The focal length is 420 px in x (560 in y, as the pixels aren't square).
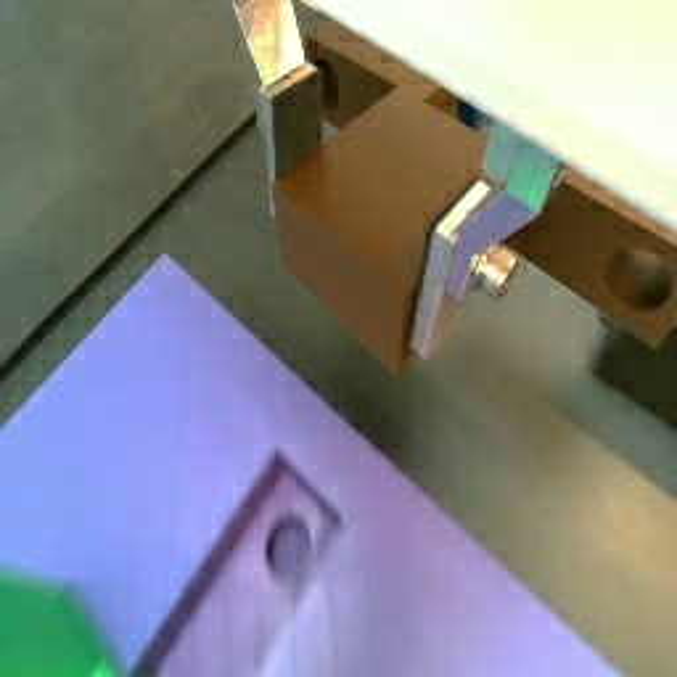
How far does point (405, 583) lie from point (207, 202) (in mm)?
239

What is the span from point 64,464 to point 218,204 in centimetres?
17.4

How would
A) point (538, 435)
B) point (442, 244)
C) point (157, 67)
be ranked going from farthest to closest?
point (157, 67) → point (538, 435) → point (442, 244)

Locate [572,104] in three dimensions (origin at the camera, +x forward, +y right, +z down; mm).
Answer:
(59, 35, -26)

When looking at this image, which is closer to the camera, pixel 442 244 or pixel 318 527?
pixel 442 244

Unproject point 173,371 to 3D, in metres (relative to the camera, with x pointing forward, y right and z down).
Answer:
(0.179, -0.068, 0.010)

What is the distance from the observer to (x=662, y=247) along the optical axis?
0.144 metres

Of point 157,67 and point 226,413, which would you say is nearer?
point 226,413

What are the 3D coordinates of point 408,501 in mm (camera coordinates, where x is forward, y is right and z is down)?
(151, 28, 44)

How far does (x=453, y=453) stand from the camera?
0.700 feet

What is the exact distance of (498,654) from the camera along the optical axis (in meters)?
0.130

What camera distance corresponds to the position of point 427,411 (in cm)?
22.4

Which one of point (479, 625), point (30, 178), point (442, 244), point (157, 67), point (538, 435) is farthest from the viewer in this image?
point (157, 67)

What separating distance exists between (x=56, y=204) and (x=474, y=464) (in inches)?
10.68

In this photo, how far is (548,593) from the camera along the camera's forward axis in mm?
185

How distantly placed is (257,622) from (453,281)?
118 mm

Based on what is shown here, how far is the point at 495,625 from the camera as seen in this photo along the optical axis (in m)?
0.134

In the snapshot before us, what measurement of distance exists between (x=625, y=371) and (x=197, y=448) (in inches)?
8.87

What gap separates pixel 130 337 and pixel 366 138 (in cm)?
12.4

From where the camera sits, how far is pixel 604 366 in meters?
0.228

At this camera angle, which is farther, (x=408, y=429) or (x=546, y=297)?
(x=546, y=297)

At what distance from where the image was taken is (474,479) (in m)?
0.207

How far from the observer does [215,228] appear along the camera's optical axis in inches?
11.33
